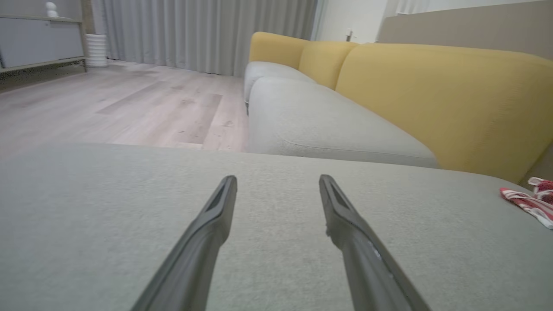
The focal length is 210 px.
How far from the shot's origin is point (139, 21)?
2835 millimetres

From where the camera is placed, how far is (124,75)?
7.388 feet

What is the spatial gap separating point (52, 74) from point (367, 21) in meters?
2.951

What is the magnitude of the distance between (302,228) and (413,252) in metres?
0.117

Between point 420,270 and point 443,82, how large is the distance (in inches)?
31.02

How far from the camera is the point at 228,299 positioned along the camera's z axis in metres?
0.154

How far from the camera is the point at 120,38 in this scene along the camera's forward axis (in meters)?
2.890

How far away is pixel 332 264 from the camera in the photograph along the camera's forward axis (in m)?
0.191

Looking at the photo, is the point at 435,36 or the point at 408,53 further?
the point at 435,36

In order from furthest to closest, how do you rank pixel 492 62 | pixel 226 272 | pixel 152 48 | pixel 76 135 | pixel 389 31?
1. pixel 152 48
2. pixel 389 31
3. pixel 76 135
4. pixel 492 62
5. pixel 226 272

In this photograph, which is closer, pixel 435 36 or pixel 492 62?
pixel 492 62

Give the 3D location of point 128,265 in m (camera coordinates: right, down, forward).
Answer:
(-0.117, 0.080, 0.164)

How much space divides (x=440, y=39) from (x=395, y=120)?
592 millimetres

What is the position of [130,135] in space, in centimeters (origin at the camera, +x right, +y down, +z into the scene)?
(-78.1, -15.6, 111.8)

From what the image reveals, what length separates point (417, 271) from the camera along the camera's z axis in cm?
19.7

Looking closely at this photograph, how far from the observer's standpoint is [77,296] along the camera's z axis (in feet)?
0.455

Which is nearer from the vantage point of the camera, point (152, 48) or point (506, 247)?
point (506, 247)

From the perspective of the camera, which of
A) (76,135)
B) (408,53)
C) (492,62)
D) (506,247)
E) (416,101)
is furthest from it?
(76,135)

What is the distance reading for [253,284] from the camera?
0.166 meters

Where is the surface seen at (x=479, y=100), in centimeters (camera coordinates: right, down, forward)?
(60.0, -19.1, 59.9)

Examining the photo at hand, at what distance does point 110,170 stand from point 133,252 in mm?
153

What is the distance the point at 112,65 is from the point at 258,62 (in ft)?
6.583

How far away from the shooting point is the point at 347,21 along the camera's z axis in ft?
6.943
